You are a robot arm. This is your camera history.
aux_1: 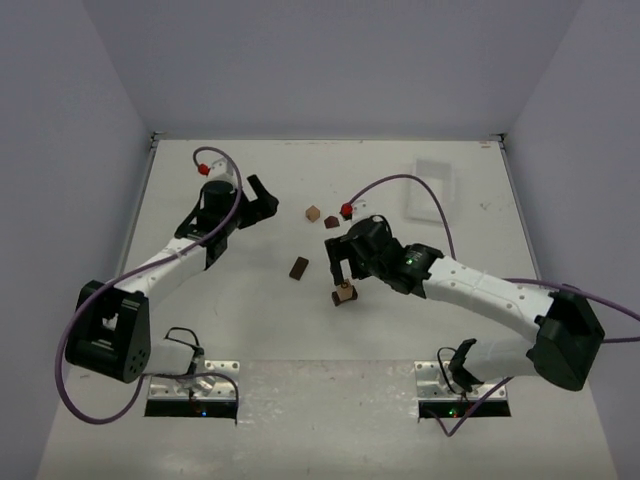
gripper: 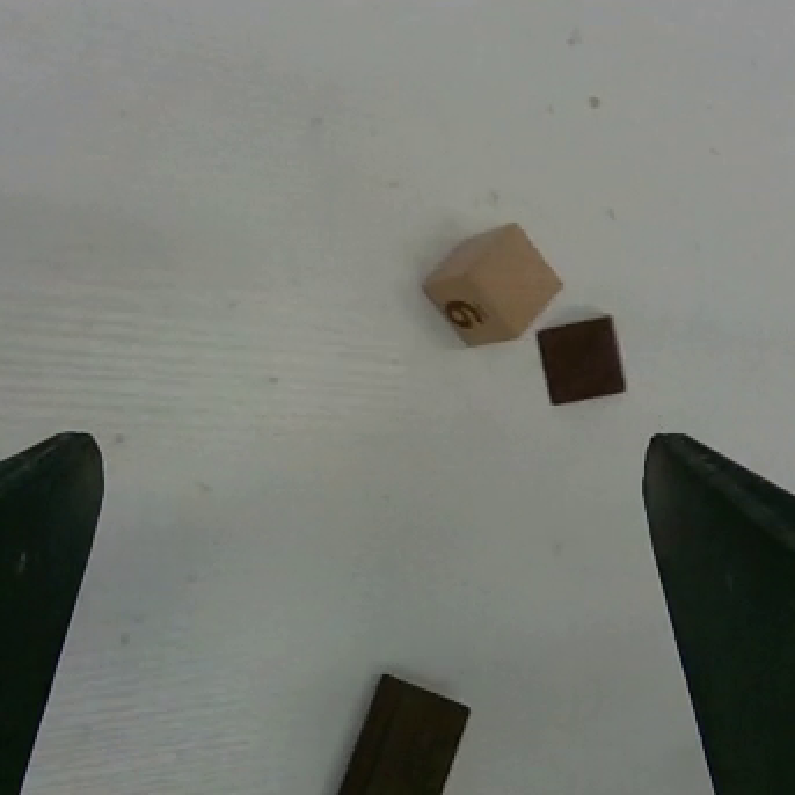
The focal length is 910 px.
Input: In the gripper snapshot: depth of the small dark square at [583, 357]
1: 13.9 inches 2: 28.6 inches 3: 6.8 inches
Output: 1: 13.9 inches
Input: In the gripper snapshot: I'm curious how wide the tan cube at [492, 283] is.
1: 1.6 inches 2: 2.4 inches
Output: 1: 1.6 inches
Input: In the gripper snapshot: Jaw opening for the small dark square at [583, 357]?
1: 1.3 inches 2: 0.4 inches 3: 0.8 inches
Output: 1: 1.3 inches
